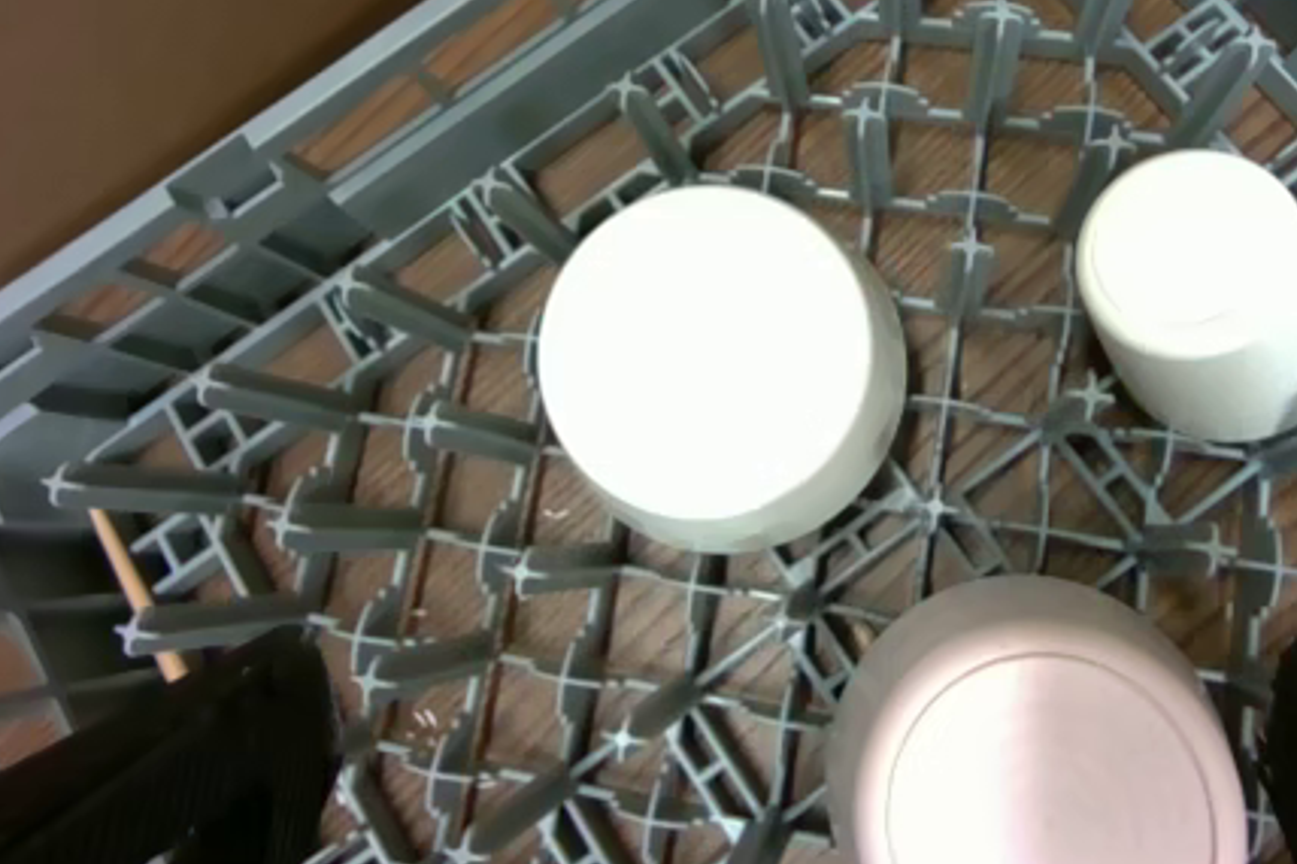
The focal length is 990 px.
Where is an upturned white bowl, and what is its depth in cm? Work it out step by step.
Position in the image: (716, 359)
Endpoints: (574, 250), (862, 491)
Apparent span = √((862 - 574)² + (491 - 250)²) = 376 px
Physical span ≈ 11.2 cm
Distance from the camera = focal length · physical span / apparent span = 990 · 11.2 / 376 = 29.5 cm
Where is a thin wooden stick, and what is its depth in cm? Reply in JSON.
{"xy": [125, 577], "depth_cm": 36.3}
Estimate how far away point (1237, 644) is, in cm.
33.0
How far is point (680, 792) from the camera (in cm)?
34.2
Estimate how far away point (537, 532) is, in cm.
37.0
